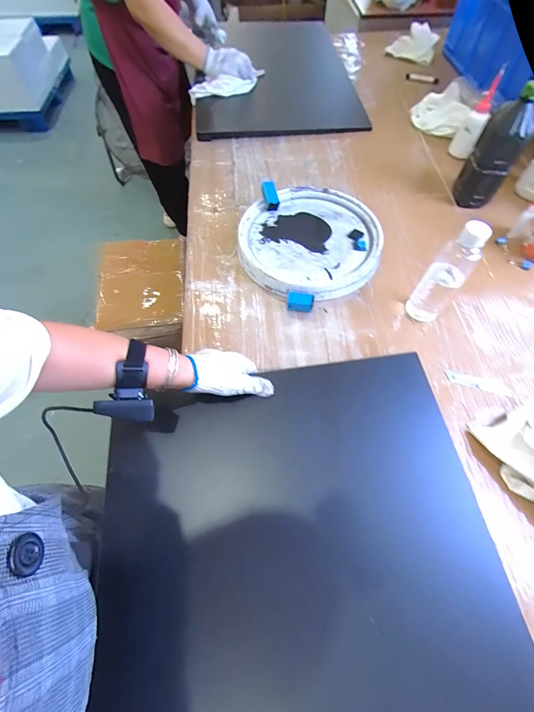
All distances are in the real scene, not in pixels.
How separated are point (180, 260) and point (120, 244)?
0.658 ft

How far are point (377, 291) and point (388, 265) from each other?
91 mm

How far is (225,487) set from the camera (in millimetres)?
455

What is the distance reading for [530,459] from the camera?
43.3 centimetres

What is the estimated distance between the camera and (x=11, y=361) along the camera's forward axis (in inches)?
11.20

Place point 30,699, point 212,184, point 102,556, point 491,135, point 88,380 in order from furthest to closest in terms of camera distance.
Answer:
point 212,184 > point 491,135 > point 102,556 > point 88,380 > point 30,699

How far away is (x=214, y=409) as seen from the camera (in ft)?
1.59

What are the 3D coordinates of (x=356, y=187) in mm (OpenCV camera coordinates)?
(236, -444, 815)

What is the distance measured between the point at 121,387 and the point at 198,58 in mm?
1264

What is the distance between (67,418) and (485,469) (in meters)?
0.68

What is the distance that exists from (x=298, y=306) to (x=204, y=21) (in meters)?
1.12

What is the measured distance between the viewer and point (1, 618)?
0.16 meters

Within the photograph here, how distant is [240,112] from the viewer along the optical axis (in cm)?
96.8

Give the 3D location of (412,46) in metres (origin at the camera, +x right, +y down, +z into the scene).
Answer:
(0.522, -1.112, 1.112)

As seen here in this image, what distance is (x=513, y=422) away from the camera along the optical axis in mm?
463

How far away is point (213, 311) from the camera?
59.3 cm

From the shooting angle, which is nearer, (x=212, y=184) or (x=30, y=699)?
(x=30, y=699)

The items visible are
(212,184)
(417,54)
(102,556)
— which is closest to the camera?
(102,556)

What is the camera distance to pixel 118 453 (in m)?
0.45

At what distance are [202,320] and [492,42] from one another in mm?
1233

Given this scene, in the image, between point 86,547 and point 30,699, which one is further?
point 86,547

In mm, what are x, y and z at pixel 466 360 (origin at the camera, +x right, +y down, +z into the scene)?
(351, 8, 545)

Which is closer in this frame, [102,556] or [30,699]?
[30,699]
